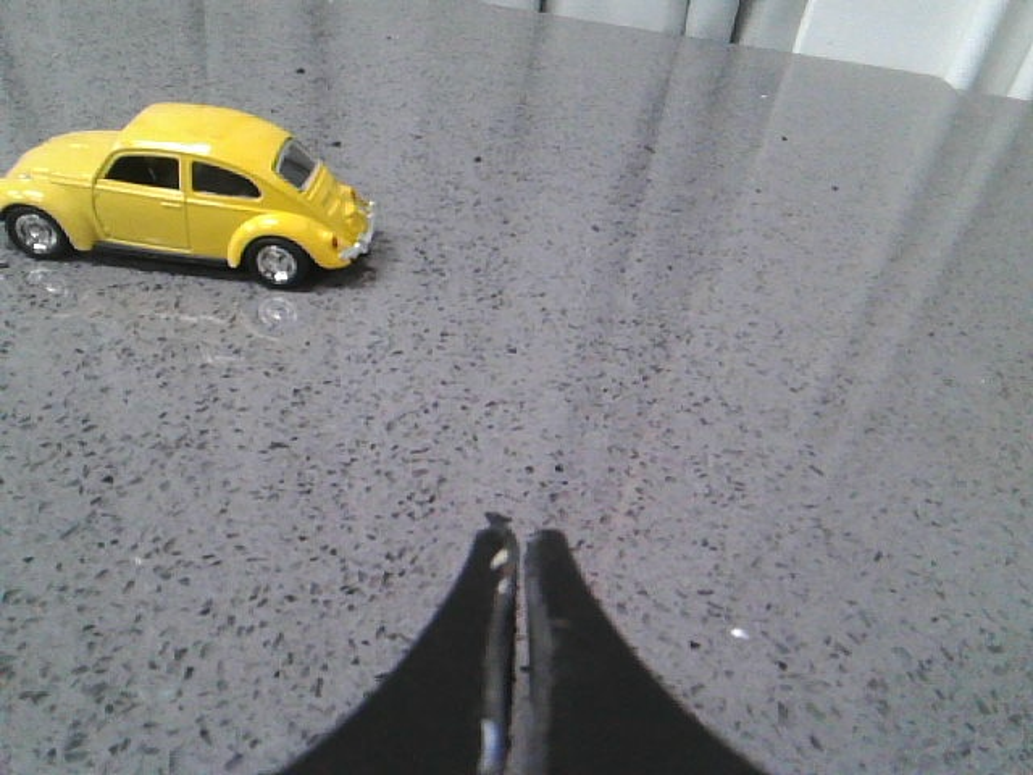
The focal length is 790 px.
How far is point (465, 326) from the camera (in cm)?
24.1
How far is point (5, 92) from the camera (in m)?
0.330
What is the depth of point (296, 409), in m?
0.201
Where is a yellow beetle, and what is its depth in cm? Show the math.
Pixel: (199, 181)
Endpoints: (180, 257), (199, 105)
Size in pixels = √((199 − 180)² + (257 − 105)²) = 153 px
Real size ≈ 4.7 cm
Depth = focal length × real size / size in pixels = 790 × 4.7 / 153 = 24.3 cm
